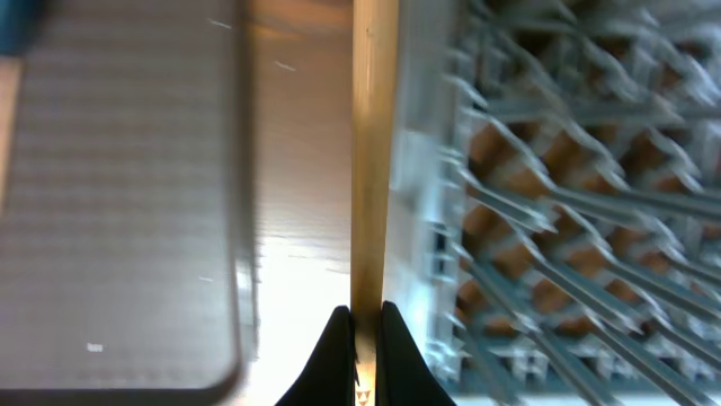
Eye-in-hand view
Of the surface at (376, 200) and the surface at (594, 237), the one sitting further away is the surface at (594, 237).
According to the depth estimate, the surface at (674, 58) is 24 centimeters from the camera.
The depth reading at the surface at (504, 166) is 25 centimeters.
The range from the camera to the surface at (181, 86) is 24 centimeters.
